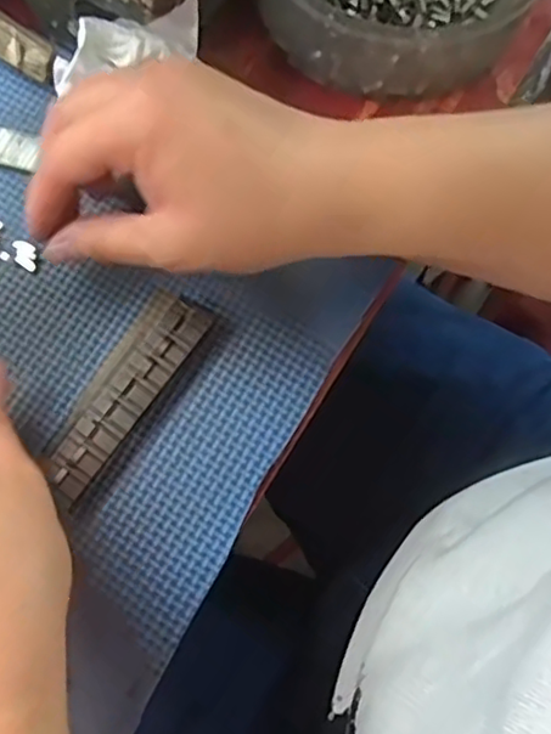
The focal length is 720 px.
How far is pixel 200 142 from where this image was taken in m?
0.24

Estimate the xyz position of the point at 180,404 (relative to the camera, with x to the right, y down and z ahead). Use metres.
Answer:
(-0.041, 0.016, 0.298)

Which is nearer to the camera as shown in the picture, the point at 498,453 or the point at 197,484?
the point at 197,484

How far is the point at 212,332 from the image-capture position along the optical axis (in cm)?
30.6

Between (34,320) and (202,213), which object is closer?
(202,213)

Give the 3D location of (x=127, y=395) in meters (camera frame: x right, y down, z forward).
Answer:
(-0.061, 0.012, 0.285)

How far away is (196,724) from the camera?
40.2 cm

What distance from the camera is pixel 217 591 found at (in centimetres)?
46.0

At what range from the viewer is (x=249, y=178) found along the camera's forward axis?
0.797ft

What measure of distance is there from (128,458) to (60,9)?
204 mm

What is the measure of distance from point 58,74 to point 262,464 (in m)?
0.20

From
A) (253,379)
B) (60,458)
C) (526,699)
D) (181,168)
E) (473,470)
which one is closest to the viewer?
(526,699)

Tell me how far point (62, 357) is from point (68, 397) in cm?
1.9

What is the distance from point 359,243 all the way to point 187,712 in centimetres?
29.0

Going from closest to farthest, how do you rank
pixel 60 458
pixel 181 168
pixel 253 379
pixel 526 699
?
pixel 526 699, pixel 181 168, pixel 60 458, pixel 253 379

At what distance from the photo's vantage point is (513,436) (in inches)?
16.96

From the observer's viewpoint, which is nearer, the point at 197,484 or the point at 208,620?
the point at 197,484

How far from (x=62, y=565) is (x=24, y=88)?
232 millimetres

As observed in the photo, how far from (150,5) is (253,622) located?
0.36m

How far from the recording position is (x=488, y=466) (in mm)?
423

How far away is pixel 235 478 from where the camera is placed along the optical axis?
0.962 ft

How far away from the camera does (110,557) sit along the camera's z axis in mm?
277

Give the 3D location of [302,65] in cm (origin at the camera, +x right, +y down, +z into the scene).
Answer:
(1.1, -14.6, 35.6)
